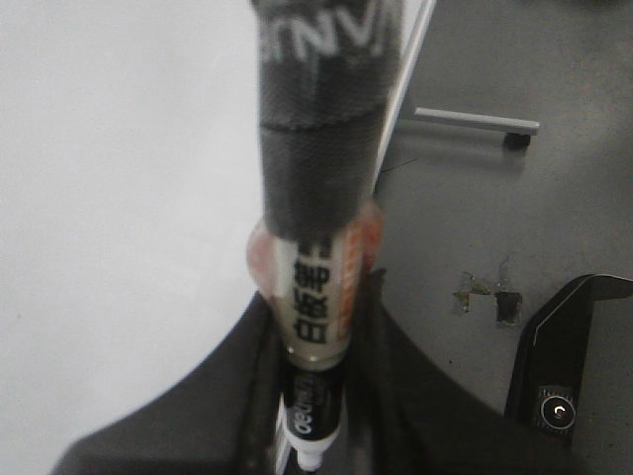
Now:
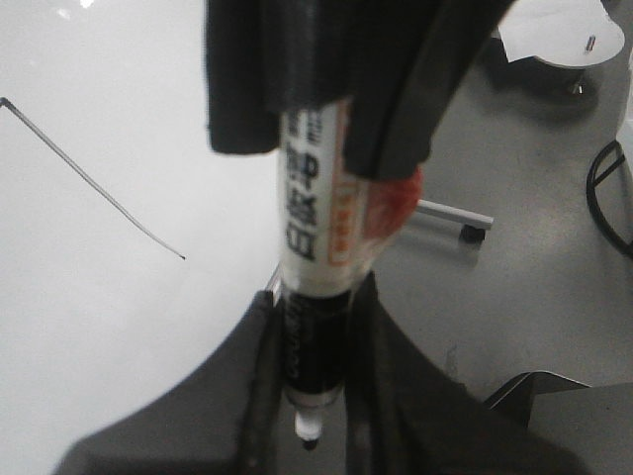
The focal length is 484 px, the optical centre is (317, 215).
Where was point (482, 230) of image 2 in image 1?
[526, 135]
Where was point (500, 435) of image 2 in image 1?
on the gripper
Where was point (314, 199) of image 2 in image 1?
moved
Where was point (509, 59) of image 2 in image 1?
out of view
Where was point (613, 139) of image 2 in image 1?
out of view
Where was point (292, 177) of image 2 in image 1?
moved
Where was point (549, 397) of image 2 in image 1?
[612, 305]
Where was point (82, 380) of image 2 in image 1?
hidden
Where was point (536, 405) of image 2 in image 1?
[598, 311]
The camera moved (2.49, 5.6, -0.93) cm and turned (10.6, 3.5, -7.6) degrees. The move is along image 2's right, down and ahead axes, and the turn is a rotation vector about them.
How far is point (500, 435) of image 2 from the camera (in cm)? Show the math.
In image 1: it moves with the camera, so can't triangulate
Depth ≈ 6.7 cm
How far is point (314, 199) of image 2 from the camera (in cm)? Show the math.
In image 1: it moved, so can't triangulate
Depth ≈ 8.0 cm
